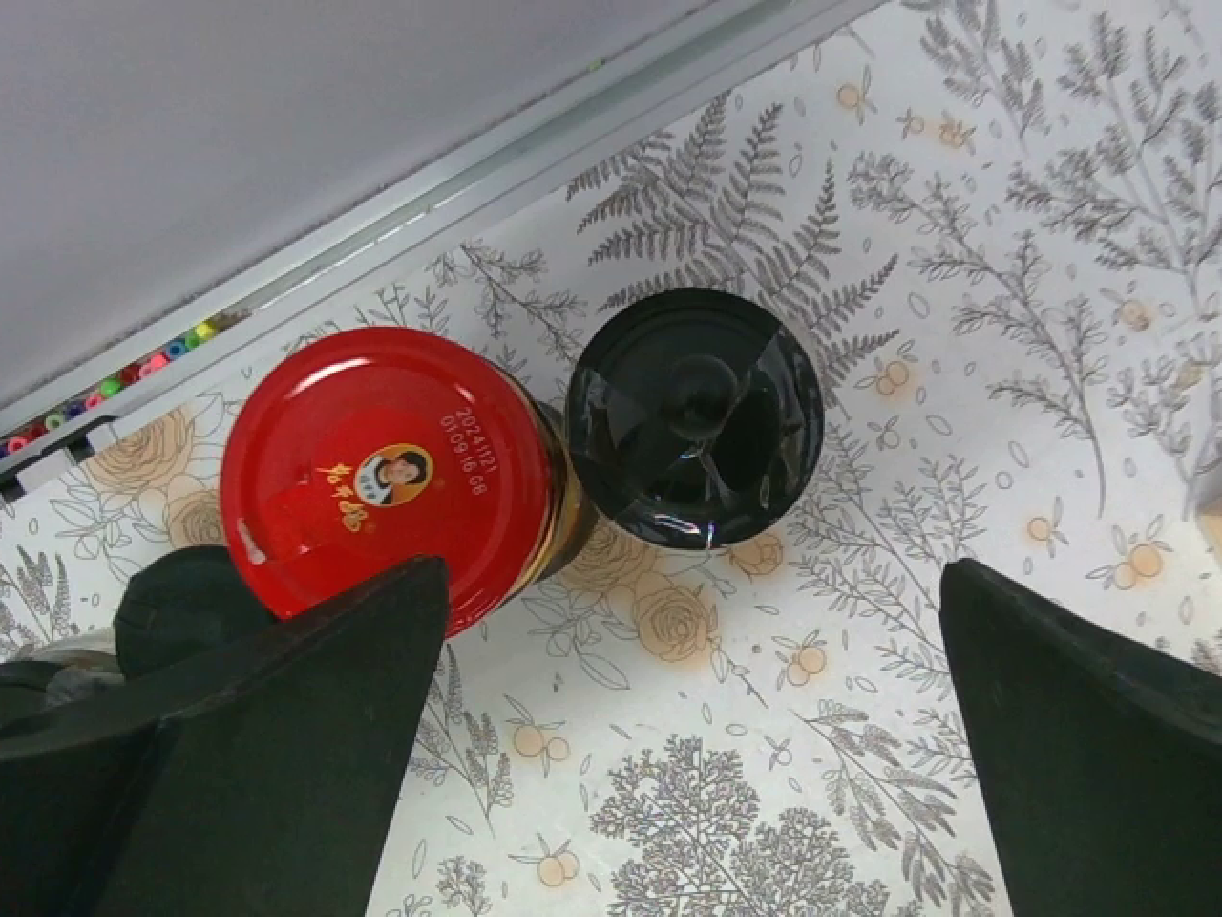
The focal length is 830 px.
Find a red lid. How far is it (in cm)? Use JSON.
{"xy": [386, 469], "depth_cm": 16.3}
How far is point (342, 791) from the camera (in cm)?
10.6
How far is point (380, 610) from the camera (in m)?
0.119
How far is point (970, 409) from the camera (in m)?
0.305
